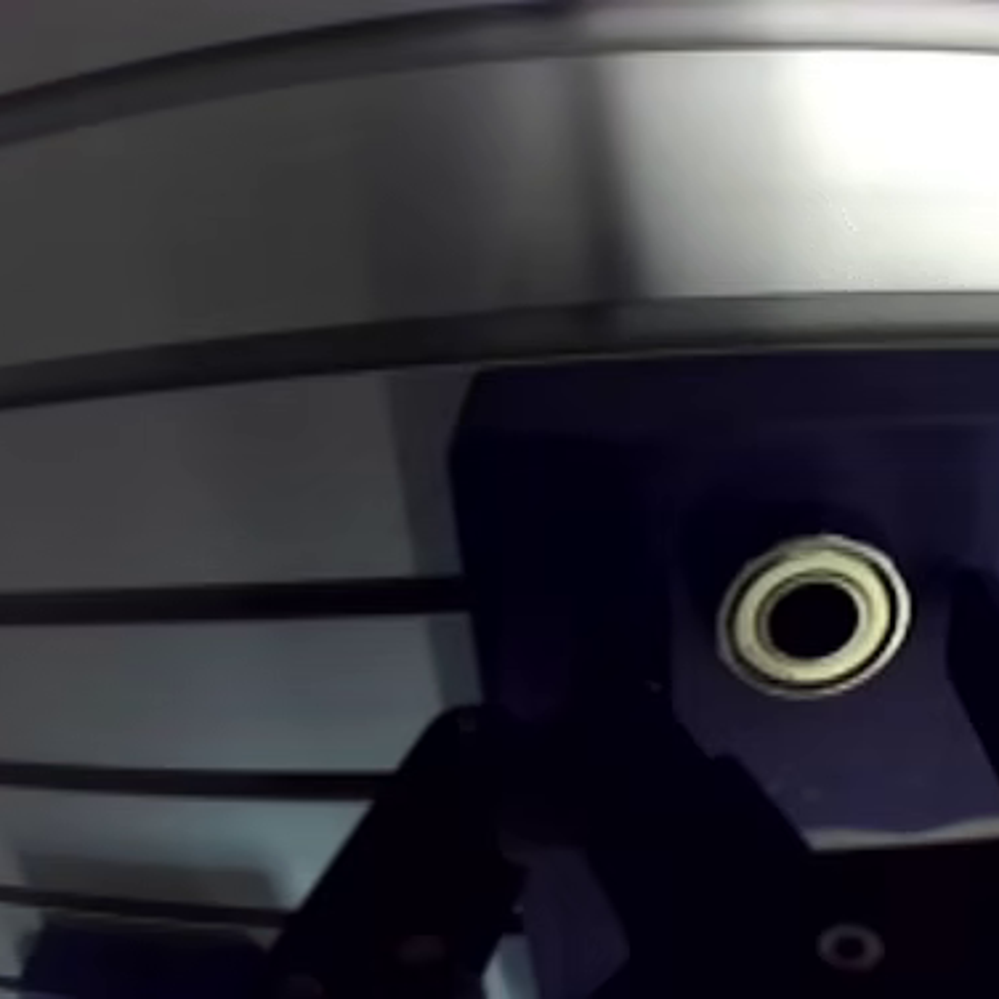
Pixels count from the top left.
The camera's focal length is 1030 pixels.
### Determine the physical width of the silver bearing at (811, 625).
3.4 centimeters

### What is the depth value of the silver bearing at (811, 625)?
18.0 centimeters

